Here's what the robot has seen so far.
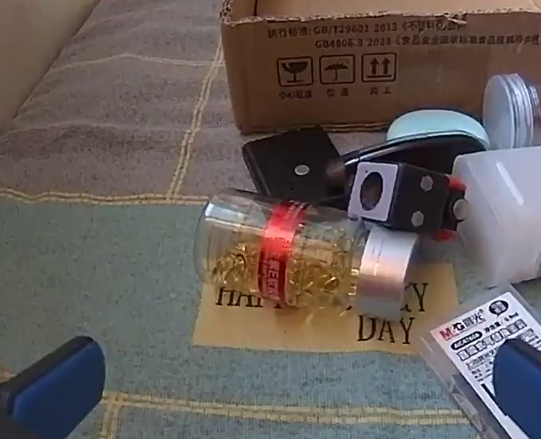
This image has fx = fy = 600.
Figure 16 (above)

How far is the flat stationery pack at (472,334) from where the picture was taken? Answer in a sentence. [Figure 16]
Relative to the camera, the flat stationery pack at (472,334) sits at a depth of 23.8 cm.

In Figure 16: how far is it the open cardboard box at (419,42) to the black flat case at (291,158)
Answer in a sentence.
The segment joining the open cardboard box at (419,42) and the black flat case at (291,158) has a length of 9.8 cm.

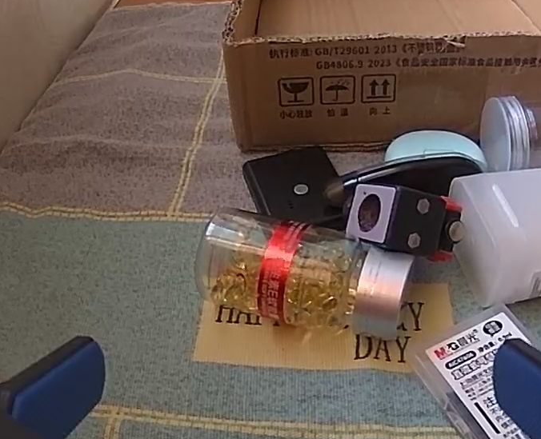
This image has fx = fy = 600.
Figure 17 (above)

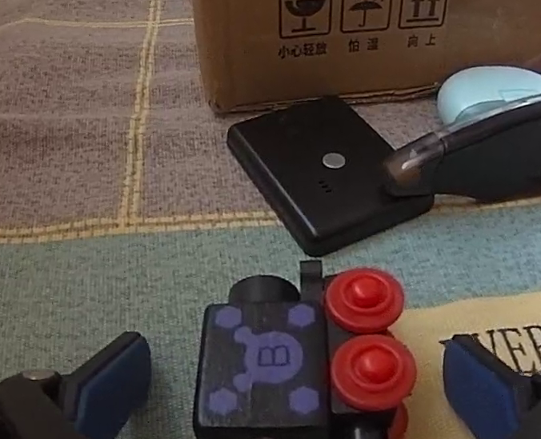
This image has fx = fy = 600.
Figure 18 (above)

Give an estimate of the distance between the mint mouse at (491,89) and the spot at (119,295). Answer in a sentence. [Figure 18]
The mint mouse at (491,89) and the spot at (119,295) sit about 15.7 cm from each other.

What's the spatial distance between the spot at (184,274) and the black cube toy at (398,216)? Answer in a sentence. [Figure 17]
The straight-line distance between the spot at (184,274) and the black cube toy at (398,216) is 11.5 cm.

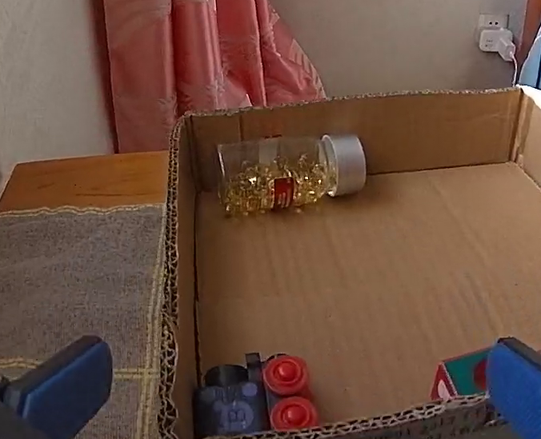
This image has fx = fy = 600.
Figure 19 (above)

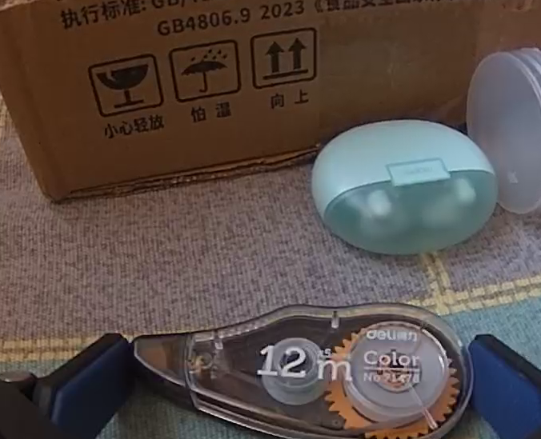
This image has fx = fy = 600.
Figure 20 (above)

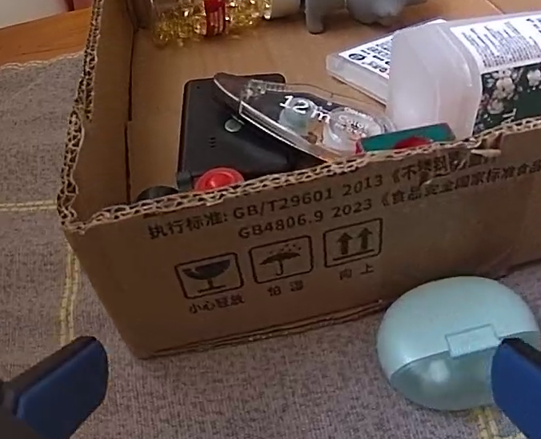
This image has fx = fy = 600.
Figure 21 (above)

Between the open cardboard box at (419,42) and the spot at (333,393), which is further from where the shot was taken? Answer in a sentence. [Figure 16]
Between the spot at (333,393) and the open cardboard box at (419,42), the more distant from the lens is the open cardboard box at (419,42).

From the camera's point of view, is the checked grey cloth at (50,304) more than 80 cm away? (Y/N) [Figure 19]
N.

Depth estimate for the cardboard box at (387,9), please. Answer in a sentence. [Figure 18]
The depth at the cardboard box at (387,9) is 21.7 cm.

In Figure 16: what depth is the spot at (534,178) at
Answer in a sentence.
The spot at (534,178) is at a depth of 25.8 cm.

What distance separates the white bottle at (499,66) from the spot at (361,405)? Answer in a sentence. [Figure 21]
The direct distance between the white bottle at (499,66) and the spot at (361,405) works out to 13.4 cm.

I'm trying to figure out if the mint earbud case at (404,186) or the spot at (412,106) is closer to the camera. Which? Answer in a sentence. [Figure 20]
For the mint earbud case at (404,186) versus the spot at (412,106), closer to the camera is the mint earbud case at (404,186).

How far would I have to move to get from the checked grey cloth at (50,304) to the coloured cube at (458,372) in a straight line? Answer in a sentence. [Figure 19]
Measured point to point, the checked grey cloth at (50,304) and the coloured cube at (458,372) are 22.7 cm apart.

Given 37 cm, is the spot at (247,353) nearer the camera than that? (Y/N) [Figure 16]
Y.

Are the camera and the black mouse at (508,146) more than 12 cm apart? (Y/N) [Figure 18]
Y.

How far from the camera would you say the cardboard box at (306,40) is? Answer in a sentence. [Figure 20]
Relative to the camera, the cardboard box at (306,40) sits at a depth of 17.2 cm.

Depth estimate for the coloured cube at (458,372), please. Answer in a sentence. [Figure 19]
The coloured cube at (458,372) sits 21.7 cm from the camera.

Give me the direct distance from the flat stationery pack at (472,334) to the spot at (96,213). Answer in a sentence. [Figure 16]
The segment joining the flat stationery pack at (472,334) and the spot at (96,213) has a length of 20.9 cm.

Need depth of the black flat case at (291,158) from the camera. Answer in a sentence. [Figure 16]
From the lens, the black flat case at (291,158) is about 33.5 cm away.

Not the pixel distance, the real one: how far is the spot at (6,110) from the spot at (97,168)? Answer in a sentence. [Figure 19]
From the spot at (6,110) to the spot at (97,168) it is 11.5 cm.

